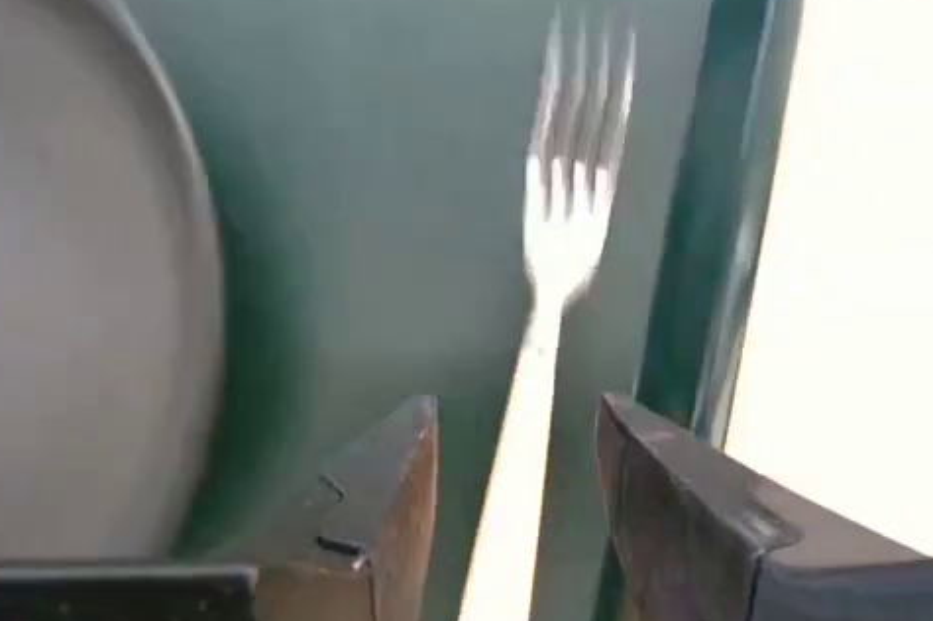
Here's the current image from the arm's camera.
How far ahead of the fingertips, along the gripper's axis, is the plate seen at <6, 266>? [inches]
4 inches

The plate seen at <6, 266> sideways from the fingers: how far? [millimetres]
154 millimetres left

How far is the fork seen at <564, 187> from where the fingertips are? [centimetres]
8 centimetres

